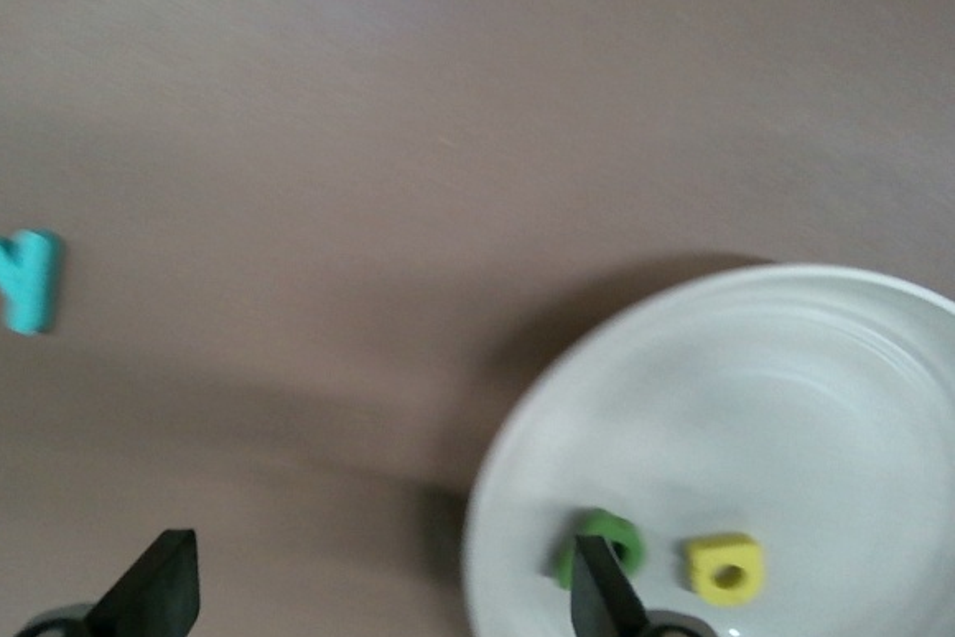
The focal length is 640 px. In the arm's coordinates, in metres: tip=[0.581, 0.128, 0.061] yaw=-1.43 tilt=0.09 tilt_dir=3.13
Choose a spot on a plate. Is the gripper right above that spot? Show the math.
Plate: at (824, 395)
Where the gripper would land: (402, 447)
Offset right in the picture: about 0.144 m
Offset up in the picture: about 0.021 m
Picture right, in the arm's axes = (cos(yaw), sin(yaw)) = (cos(-1.43), sin(-1.43)) = (0.140, -0.990)
Picture up, in the arm's axes = (-sin(yaw), cos(yaw)) = (0.990, 0.140)
Move = offset right * picture right + offset up * picture up = 0.144 * (0.140, -0.990) + 0.021 * (0.990, 0.140) = (0.041, -0.140) m
New position = tip + move = (0.581, 0.128) + (0.041, -0.140) = (0.622, -0.012) m
Distance to move = sqrt(0.041^2 + (-0.140)^2) = 0.146 m
Lined up (within 0.02 m)? 0.146 >= 0.02, so no
